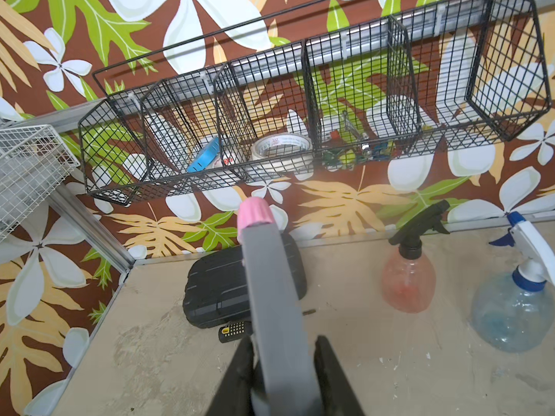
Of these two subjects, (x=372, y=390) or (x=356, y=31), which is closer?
(x=356, y=31)

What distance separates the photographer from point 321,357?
81 millimetres

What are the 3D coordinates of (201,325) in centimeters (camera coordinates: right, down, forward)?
(-15.1, 21.9, 52.1)

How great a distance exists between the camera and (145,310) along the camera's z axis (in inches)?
24.38

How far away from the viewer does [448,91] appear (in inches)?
15.73

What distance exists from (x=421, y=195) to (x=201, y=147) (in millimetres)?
458

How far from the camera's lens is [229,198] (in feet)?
1.967

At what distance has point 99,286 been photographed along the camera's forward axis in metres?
0.702

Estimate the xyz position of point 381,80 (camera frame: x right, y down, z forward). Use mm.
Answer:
(162, -187, 401)

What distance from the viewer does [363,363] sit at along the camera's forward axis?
1.390ft

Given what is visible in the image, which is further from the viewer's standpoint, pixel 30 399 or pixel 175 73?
pixel 30 399

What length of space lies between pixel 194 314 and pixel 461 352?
0.458m

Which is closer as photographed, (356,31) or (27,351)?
(356,31)

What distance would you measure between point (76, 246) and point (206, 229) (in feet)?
1.054

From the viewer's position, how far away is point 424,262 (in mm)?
403

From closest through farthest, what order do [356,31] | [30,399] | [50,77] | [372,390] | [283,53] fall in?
1. [356,31]
2. [283,53]
3. [372,390]
4. [50,77]
5. [30,399]

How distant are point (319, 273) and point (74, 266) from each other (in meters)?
0.599

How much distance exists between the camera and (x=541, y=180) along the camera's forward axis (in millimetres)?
493

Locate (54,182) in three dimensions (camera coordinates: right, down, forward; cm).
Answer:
(-39.4, -4.2, 46.2)

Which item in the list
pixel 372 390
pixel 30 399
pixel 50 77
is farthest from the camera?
pixel 30 399

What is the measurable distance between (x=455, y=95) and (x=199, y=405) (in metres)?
0.636

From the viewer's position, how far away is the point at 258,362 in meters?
0.074

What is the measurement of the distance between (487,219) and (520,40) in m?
0.346
